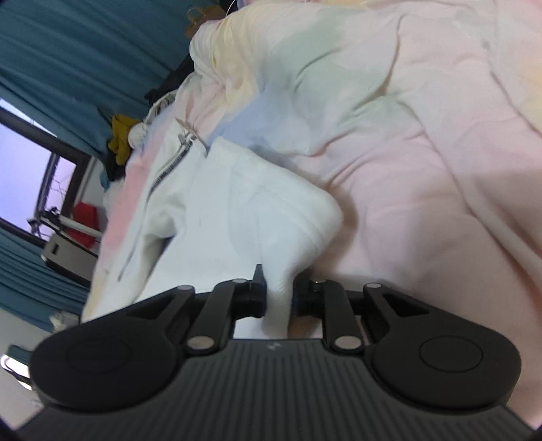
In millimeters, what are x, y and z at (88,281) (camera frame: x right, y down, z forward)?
(-1004, 368, 1041)

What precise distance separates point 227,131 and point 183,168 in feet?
0.35

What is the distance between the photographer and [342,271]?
12.3 cm

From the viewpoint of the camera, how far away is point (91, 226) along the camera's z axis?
1.50m

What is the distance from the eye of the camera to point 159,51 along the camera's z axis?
4.641 feet

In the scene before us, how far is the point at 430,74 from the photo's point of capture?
11.3cm

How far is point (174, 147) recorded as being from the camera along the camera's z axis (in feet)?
1.52

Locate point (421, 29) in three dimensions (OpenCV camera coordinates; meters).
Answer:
(0.105, -0.132, 0.121)

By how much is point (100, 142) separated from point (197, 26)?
3.283ft

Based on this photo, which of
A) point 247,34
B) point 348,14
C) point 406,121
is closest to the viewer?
point 406,121

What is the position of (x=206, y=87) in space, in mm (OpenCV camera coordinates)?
(-159, -290, 518)

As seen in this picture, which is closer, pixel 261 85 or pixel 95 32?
pixel 261 85

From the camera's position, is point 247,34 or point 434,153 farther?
point 247,34

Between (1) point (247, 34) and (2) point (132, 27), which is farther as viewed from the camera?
(2) point (132, 27)

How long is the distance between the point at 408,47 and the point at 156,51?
1.91 meters

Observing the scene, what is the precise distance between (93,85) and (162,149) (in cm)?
148.7

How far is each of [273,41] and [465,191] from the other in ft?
0.73

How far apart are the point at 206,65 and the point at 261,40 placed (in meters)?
0.39

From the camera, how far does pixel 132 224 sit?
0.50 metres

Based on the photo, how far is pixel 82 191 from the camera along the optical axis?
1507 mm

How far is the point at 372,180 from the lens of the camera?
132 mm

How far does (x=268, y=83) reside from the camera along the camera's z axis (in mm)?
266

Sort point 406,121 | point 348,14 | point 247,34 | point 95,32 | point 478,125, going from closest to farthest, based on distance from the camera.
point 478,125, point 406,121, point 348,14, point 247,34, point 95,32
